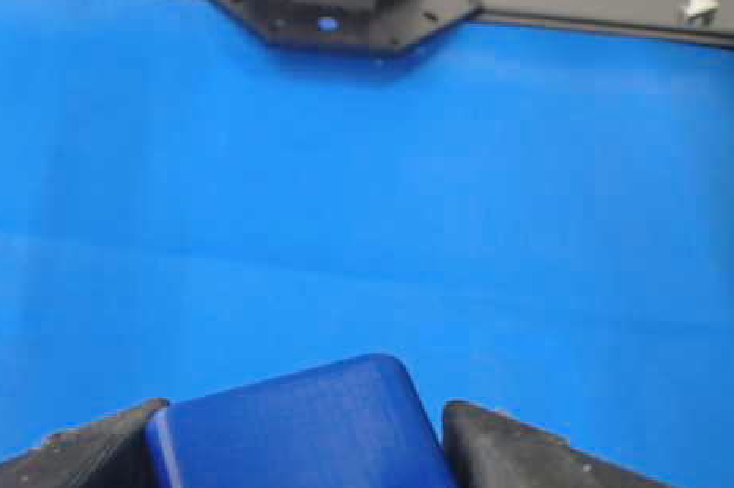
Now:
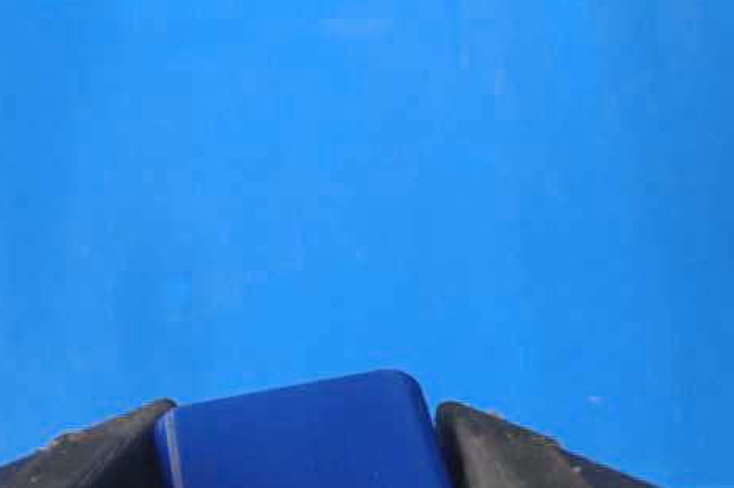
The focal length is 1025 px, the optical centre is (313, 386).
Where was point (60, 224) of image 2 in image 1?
out of view
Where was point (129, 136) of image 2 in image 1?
hidden
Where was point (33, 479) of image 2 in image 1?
on the gripper
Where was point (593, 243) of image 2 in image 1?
out of view
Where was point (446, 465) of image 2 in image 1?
on the gripper
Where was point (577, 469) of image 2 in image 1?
on the gripper
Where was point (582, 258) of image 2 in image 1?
out of view
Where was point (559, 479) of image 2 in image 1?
on the gripper
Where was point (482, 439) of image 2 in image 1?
on the gripper
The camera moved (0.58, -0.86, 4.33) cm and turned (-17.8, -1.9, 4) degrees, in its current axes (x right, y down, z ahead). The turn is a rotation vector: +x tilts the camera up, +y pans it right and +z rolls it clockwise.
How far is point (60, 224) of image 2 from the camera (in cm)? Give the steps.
Match in image 1: out of view, so can't triangulate
Depth ≈ 42.2 cm
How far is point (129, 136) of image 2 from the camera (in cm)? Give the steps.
Match in image 1: hidden, so can't triangulate
Depth ≈ 43.8 cm
